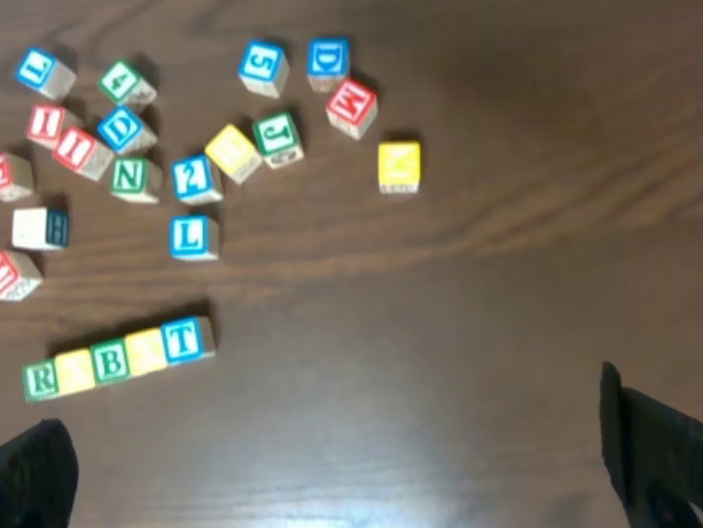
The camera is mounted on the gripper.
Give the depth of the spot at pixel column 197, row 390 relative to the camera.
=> approximately 41.7 cm
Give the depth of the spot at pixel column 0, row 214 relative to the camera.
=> approximately 44.9 cm
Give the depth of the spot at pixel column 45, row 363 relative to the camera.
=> approximately 39.9 cm
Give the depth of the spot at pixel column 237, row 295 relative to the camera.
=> approximately 42.2 cm
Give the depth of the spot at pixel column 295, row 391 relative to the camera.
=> approximately 41.0 cm
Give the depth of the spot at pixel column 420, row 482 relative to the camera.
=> approximately 39.5 cm
